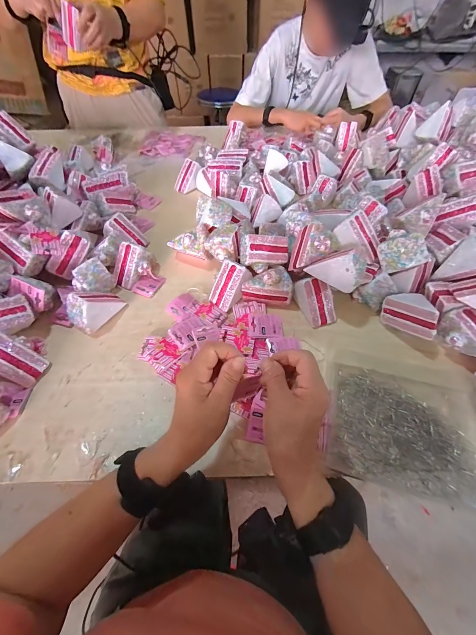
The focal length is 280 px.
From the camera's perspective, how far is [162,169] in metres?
0.829

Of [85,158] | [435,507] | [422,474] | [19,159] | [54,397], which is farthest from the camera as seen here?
[435,507]

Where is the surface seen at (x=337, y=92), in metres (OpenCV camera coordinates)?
(0.377, -0.851, 1.040)

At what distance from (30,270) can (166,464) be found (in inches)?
17.80

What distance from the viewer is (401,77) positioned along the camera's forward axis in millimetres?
2064

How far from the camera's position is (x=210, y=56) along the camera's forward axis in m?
1.526

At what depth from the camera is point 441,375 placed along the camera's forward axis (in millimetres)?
433

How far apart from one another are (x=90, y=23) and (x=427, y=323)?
38.24 inches

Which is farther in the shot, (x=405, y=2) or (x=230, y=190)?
(x=405, y=2)

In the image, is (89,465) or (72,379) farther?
(72,379)

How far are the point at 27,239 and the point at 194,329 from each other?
343 mm

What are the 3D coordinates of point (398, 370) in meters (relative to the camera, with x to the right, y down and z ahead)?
(0.255, 0.083, 0.437)

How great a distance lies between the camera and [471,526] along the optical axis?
0.903 meters

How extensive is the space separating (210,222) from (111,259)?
22.1 centimetres

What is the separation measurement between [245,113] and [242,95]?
0.060m

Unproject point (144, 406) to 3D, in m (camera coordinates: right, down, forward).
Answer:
(-0.142, 0.136, 0.419)

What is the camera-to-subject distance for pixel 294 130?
0.960 metres

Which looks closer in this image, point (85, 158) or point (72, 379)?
point (72, 379)

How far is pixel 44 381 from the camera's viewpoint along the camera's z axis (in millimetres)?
448

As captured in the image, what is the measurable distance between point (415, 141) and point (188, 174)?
23.14 inches

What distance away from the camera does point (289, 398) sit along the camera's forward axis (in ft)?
0.859

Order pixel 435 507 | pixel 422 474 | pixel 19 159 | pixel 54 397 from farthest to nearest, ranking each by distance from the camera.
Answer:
pixel 435 507 > pixel 19 159 > pixel 54 397 > pixel 422 474

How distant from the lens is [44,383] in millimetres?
447
